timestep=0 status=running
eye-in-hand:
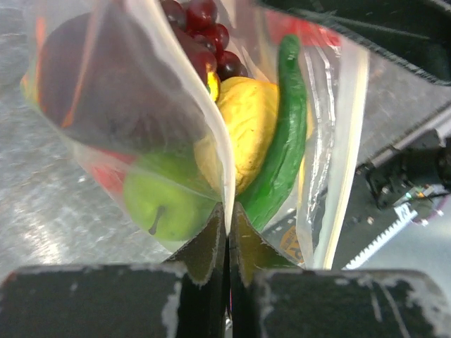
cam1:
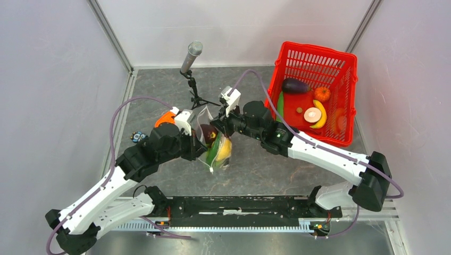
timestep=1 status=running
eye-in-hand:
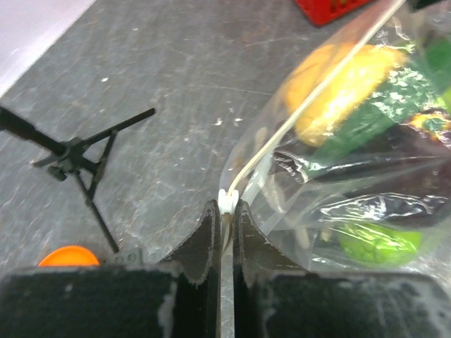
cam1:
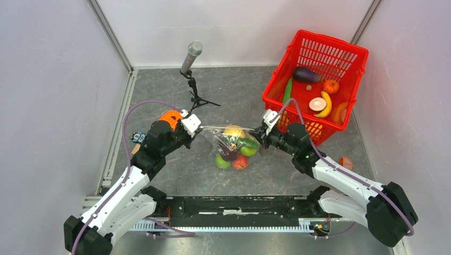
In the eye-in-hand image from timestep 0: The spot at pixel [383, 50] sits 10.6cm from the camera.
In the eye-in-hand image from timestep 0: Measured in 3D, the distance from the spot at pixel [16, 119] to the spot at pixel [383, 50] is 32.1cm.
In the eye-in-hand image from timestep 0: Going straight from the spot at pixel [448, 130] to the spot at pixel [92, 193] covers 63.2cm.
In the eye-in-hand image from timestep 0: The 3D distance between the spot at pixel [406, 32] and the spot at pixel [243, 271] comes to 9.6cm.
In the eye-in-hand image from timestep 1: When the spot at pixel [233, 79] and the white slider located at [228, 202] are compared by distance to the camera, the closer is the white slider located at [228, 202].
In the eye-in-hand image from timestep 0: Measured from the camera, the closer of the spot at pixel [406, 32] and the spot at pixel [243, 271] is the spot at pixel [243, 271].
